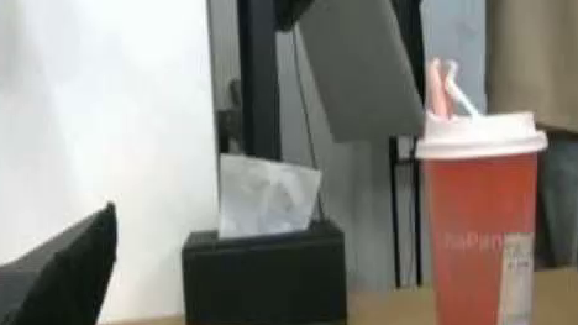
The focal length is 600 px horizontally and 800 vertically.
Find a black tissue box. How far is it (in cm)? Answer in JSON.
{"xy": [269, 283], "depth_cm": 71.5}
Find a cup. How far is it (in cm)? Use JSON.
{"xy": [479, 157], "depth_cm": 38.9}
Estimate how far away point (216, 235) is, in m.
0.778
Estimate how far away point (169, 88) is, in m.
0.844
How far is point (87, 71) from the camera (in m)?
0.828
